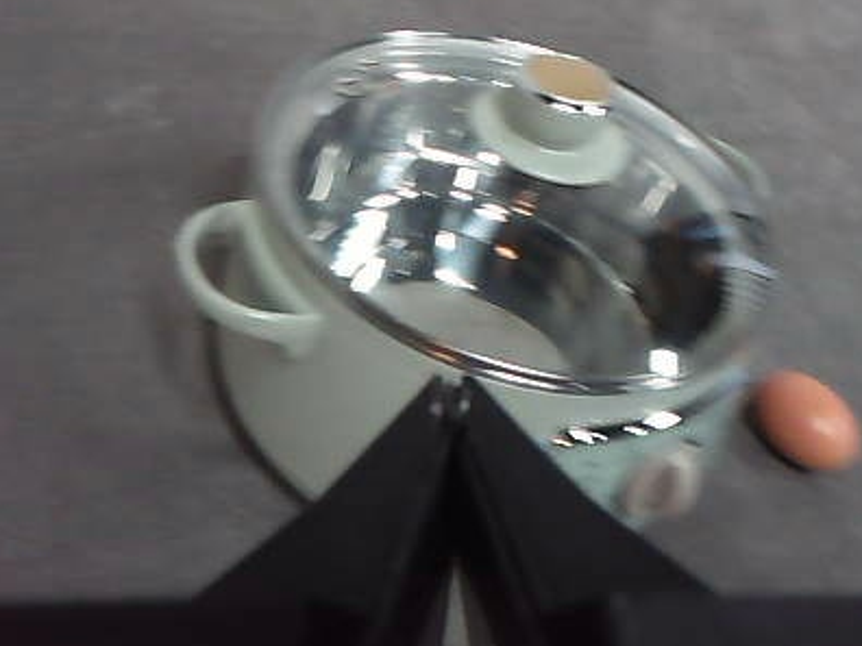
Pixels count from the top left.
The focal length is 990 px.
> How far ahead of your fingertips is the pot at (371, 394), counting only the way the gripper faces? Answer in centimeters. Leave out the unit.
20.0
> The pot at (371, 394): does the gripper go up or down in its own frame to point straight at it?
down
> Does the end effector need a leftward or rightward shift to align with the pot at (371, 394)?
left
